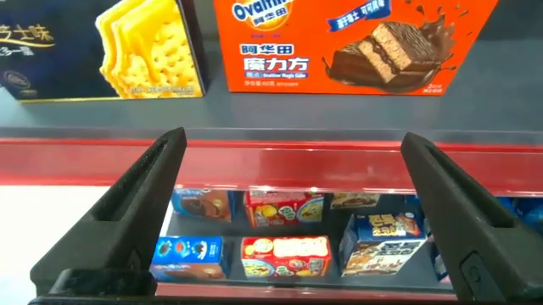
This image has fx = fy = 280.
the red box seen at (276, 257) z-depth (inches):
17
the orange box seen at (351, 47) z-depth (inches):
7
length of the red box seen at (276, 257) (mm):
139
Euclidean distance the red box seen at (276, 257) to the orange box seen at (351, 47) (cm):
34
